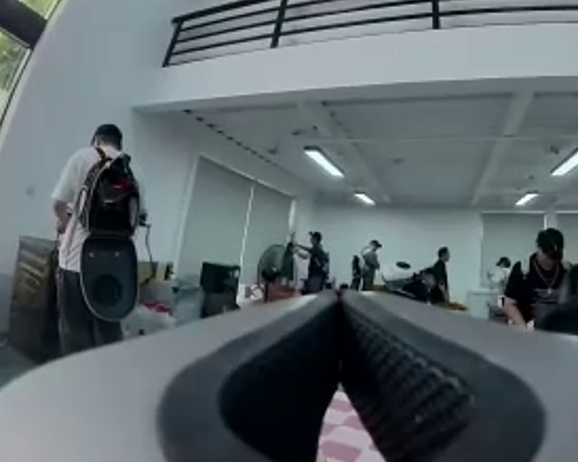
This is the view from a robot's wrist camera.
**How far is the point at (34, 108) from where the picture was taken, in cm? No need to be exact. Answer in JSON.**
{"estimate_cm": 233}

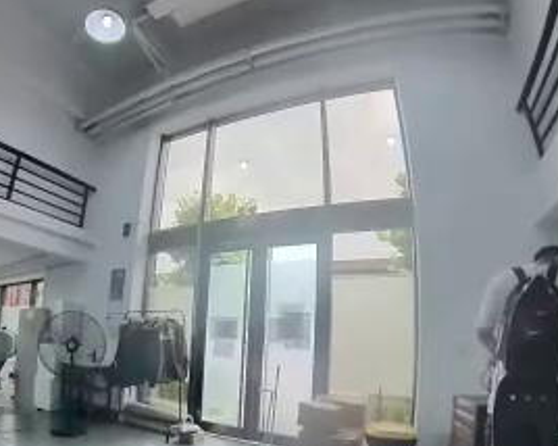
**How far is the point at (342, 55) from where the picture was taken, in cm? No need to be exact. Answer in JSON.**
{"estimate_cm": 406}

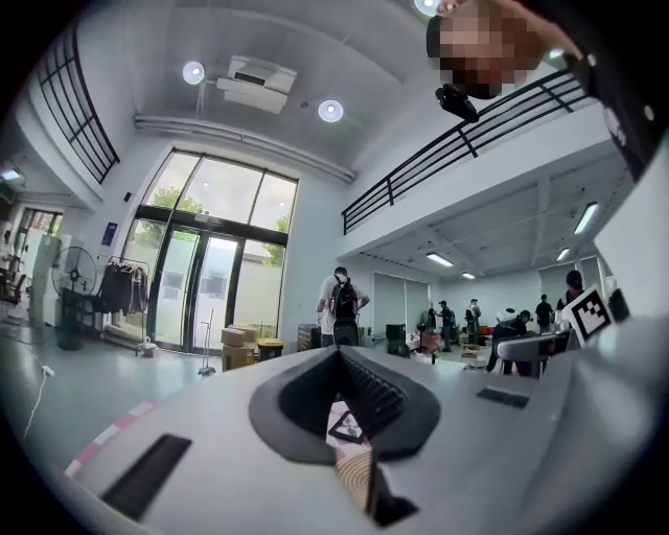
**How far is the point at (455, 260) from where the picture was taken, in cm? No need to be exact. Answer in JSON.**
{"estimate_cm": 380}

